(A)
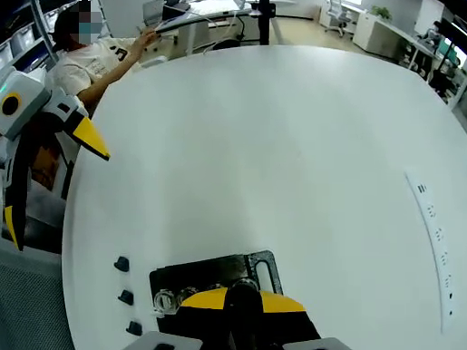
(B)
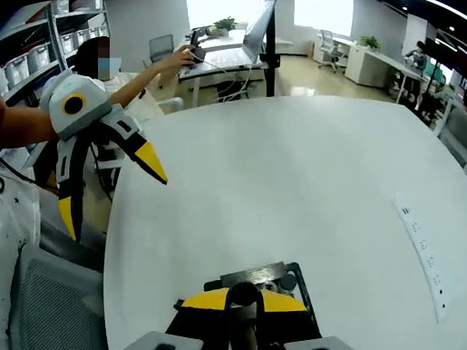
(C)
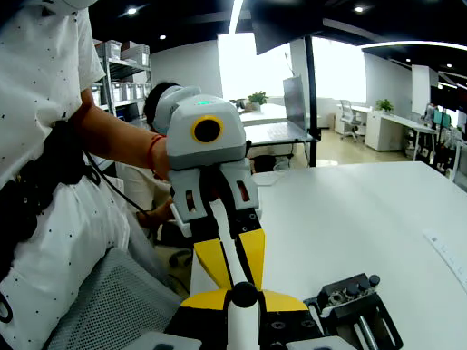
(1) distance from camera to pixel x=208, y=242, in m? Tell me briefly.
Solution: Roughly 0.138 metres from the viewpoint.
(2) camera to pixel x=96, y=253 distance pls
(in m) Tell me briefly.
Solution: Depth: 0.177 metres.
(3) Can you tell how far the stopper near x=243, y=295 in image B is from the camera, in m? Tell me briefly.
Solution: Approximately 0.107 metres.
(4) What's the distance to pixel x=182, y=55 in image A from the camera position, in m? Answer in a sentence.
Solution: I'd say 2.081 metres.
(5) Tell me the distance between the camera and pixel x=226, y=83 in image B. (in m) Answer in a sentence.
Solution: It's about 2.190 metres away.
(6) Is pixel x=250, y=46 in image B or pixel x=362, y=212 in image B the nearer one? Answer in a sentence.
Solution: Pretty sure it's pixel x=362, y=212 in image B.
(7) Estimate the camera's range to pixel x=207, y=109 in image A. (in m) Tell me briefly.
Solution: About 0.314 metres.
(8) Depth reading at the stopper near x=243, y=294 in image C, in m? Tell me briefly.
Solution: 0.098 metres, roughly.
